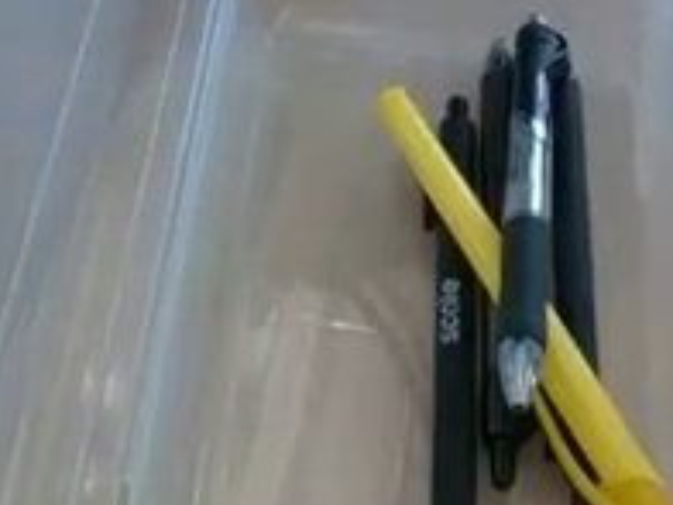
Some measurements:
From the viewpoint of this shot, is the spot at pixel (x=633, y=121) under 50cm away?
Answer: yes
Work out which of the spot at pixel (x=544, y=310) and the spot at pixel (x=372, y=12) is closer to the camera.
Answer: the spot at pixel (x=544, y=310)
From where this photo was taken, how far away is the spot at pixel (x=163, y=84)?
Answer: 32.4cm
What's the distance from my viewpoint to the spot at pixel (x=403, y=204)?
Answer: 29.8cm
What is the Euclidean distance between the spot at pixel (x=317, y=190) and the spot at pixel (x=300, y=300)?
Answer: 3.6cm
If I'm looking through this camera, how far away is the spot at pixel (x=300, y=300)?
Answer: 27.7cm
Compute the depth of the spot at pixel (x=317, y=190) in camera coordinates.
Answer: 30.0cm
